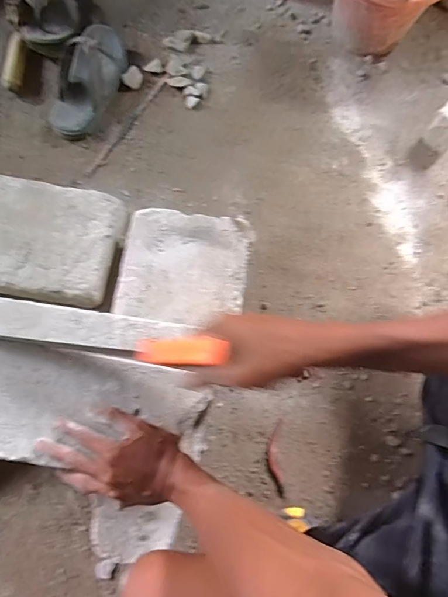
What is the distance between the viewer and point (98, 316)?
21.04 inches

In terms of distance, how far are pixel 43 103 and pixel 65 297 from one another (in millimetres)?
476

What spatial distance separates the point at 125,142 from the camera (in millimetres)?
816

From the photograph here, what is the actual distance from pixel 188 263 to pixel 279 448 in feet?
1.107

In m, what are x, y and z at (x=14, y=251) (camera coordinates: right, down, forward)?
(-0.345, -0.078, 0.647)

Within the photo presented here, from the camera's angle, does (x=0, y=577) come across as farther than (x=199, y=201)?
No

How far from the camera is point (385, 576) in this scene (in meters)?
0.363

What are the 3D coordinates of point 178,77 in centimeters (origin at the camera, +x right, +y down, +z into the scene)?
(-10.0, -48.7, 86.5)

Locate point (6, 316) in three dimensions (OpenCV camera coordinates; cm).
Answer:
(-29.0, 2.5, 52.4)

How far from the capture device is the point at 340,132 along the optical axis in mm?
844

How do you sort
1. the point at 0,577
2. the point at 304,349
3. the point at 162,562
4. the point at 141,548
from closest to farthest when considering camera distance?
the point at 304,349 → the point at 162,562 → the point at 141,548 → the point at 0,577

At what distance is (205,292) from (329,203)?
0.344m

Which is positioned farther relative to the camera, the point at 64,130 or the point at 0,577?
the point at 64,130

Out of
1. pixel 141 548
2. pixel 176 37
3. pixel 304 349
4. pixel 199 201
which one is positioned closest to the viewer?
pixel 304 349

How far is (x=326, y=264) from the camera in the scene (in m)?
0.750

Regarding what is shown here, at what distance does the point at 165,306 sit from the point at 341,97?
637 millimetres

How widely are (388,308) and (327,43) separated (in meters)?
0.656

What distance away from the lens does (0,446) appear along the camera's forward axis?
480 millimetres

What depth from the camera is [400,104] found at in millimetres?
884

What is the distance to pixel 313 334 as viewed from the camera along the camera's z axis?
32.9 centimetres

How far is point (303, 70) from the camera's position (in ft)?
2.943

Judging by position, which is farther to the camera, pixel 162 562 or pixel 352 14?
pixel 352 14

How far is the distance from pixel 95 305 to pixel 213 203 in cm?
30.5
